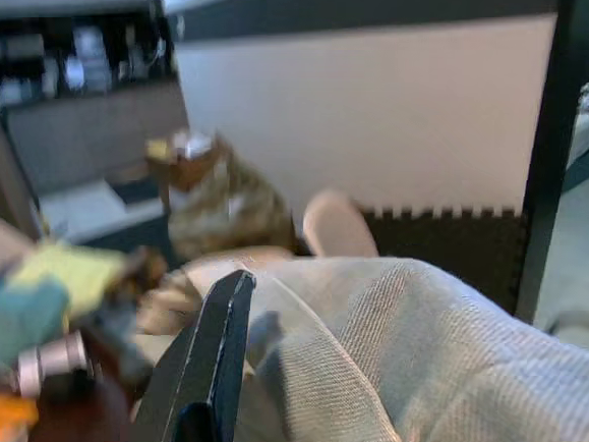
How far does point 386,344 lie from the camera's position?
9.9 cm

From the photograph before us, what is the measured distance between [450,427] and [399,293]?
1.56 inches

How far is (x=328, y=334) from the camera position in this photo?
108 millimetres

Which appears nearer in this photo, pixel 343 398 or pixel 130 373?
pixel 343 398

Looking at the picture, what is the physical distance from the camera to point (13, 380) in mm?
539

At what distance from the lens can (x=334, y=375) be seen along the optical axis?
9.7 centimetres

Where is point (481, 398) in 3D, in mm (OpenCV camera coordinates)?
(32, 31, 70)

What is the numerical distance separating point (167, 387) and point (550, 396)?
64 millimetres

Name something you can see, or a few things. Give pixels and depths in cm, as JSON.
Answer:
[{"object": "denim cloth", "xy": [400, 373], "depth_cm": 9.0}]

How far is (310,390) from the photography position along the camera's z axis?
0.323 ft

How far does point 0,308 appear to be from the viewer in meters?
0.893

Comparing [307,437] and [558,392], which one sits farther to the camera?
[307,437]

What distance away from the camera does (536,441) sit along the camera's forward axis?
0.060 meters

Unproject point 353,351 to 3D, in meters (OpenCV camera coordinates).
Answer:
(0.015, 0.032, 0.103)

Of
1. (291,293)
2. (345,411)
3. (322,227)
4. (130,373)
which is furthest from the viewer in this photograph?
(322,227)

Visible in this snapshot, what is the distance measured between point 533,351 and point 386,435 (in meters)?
0.031

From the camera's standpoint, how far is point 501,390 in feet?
0.224

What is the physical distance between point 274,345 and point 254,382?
1.1cm
